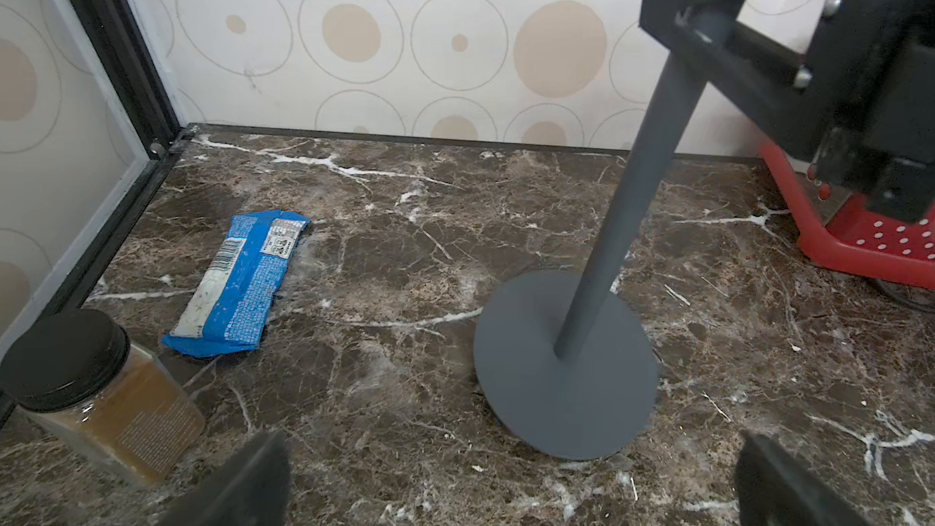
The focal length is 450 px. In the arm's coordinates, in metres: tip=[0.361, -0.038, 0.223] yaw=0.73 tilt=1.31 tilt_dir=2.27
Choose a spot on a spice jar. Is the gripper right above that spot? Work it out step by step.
Spice jar: at (89, 384)
Going straight down, the gripper lands: below the picture
Gap right in the picture ~ -0.179 m
Gap up in the picture ~ 0.062 m
Picture right, in the arm's axes = (cos(yaw), sin(yaw)) = (cos(0.73), sin(0.73)) = (0.745, 0.667)
Picture up, in the arm's axes = (-sin(yaw), cos(yaw)) = (-0.667, 0.745)
Move = gap right * picture right + gap up * picture up = -0.179 * (0.745, 0.667) + 0.062 * (-0.667, 0.745) = (-0.175, -0.073) m
New position = tip + move = (0.361, -0.038) + (-0.175, -0.073) = (0.186, -0.111) m
Length of the move = sqrt((-0.175)**2 + (-0.073)**2) = 0.190 m
Lined up (within 0.02 m)? 0.190 >= 0.02, so no
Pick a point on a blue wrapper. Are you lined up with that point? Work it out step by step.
Blue wrapper: at (223, 319)
Going straight down, the gripper lands: below the picture
Gap right in the picture ~ -0.184 m
Gap up in the picture ~ 0.150 m
Picture right, in the arm's axes = (cos(yaw), sin(yaw)) = (cos(0.73), sin(0.73)) = (0.745, 0.667)
Picture up, in the arm's axes = (-sin(yaw), cos(yaw)) = (-0.667, 0.745)
Move = gap right * picture right + gap up * picture up = -0.184 * (0.745, 0.667) + 0.150 * (-0.667, 0.745) = (-0.237, -0.011) m
New position = tip + move = (0.361, -0.038) + (-0.237, -0.011) = (0.124, -0.049) m
Length of the move = sqrt((-0.237)**2 + (-0.011)**2) = 0.237 m
Lined up (within 0.02 m)? 0.237 >= 0.02, so no
